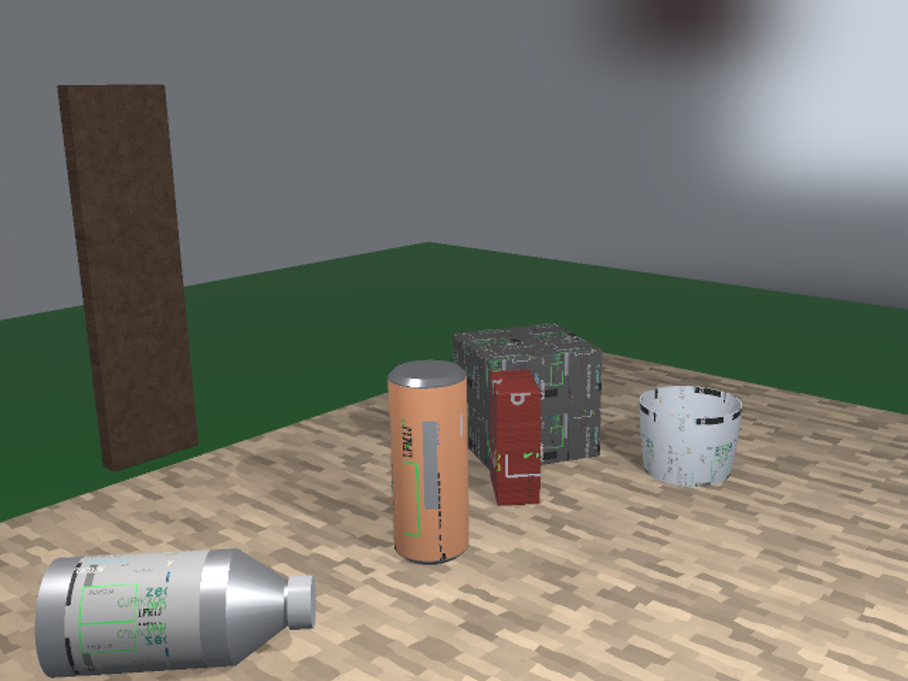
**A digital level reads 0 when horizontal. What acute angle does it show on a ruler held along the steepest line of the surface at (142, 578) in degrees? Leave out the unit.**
27

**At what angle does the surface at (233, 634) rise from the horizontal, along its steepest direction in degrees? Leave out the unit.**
89

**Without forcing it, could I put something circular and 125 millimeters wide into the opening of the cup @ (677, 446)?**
no

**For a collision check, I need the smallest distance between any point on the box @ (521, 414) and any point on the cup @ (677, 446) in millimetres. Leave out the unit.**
93

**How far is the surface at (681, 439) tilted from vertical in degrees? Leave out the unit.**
4

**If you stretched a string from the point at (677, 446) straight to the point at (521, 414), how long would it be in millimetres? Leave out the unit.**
137

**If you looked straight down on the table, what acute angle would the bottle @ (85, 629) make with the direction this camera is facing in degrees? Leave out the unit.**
87

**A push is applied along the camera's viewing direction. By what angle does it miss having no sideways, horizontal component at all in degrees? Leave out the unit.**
75

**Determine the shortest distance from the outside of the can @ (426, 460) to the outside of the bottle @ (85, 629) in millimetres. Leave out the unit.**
100

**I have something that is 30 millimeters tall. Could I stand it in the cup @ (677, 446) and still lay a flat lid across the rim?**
yes

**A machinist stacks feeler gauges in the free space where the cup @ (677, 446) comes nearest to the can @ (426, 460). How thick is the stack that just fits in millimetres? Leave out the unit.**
184

